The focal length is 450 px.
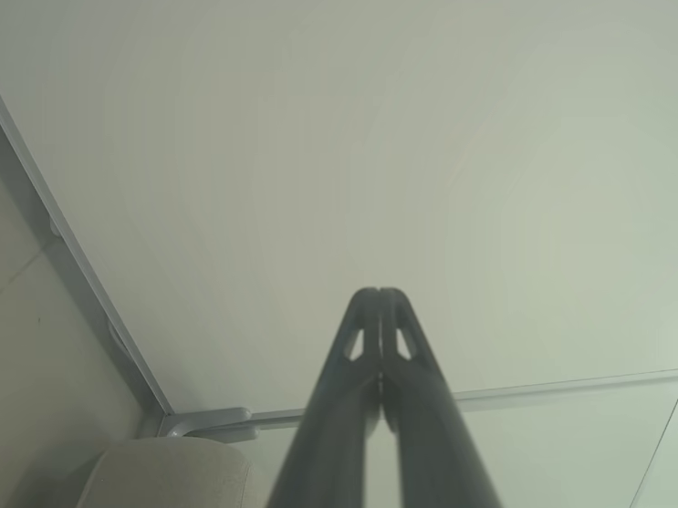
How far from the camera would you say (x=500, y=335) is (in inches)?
33.85

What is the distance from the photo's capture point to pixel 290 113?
630mm

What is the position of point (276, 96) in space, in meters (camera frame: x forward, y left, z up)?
(0.618, 0.082, 0.213)

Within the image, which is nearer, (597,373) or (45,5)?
(45,5)

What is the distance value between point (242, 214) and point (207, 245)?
8.4 cm

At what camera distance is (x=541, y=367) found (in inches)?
35.66

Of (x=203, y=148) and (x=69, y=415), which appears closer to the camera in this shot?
(x=203, y=148)

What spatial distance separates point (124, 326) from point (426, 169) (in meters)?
0.61

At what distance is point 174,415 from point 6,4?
2.565 ft

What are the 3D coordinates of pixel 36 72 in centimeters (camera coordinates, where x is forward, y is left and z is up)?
(60.5, 38.6, 23.3)

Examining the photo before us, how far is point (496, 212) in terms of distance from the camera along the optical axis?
2.330ft

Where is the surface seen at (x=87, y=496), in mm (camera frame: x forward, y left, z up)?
(631, 349, -338)

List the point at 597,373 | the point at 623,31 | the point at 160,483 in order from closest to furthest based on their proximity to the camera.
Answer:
the point at 623,31 < the point at 160,483 < the point at 597,373

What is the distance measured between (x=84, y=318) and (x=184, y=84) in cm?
54.6

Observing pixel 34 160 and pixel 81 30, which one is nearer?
pixel 81 30

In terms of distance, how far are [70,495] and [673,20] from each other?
1059 mm

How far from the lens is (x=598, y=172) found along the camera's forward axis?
0.67 meters

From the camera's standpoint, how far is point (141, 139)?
65.2cm

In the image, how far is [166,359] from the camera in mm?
894

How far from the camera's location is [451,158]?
2.172ft

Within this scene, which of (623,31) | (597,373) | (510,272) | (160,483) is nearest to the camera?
(623,31)

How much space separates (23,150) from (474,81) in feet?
2.09

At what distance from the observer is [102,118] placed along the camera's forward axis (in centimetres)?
63.6
